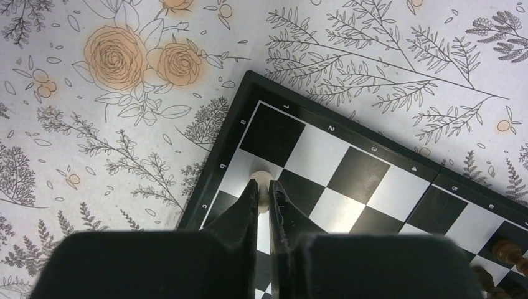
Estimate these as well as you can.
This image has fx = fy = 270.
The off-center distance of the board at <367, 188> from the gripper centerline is seven centimetres right.
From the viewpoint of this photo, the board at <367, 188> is eighteen centimetres away.
